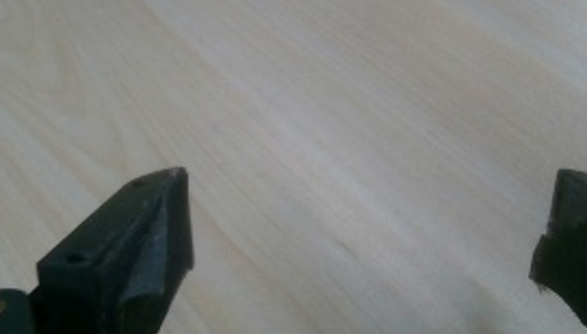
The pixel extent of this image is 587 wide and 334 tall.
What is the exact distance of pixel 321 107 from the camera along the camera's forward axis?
162 mm

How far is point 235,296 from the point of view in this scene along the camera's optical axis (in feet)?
0.44

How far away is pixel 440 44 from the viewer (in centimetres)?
17.0

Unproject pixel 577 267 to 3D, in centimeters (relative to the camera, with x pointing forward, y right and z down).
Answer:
(8.2, 5.2, 1.8)

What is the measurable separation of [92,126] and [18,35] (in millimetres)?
63

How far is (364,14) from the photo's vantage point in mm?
181

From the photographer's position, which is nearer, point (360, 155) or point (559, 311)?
point (559, 311)

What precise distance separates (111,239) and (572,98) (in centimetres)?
14.9

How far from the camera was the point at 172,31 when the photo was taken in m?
0.19

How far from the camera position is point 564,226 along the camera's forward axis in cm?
8.6

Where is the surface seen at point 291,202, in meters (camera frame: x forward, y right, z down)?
(0.147, 0.000, 0.011)

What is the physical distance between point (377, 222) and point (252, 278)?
1.58 inches

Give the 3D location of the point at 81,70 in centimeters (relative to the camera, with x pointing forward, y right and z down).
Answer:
(18.4, -8.1, -3.7)

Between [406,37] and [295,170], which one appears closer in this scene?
[295,170]

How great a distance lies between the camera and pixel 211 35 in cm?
18.5

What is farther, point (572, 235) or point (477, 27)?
point (477, 27)

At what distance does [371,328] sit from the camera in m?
0.13

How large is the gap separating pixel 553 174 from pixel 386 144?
0.05m

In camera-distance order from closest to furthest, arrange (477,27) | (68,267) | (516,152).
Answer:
1. (68,267)
2. (516,152)
3. (477,27)

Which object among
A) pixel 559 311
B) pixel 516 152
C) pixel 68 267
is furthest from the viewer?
pixel 516 152

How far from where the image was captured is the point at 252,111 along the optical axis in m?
0.17

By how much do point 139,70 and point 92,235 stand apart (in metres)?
0.12
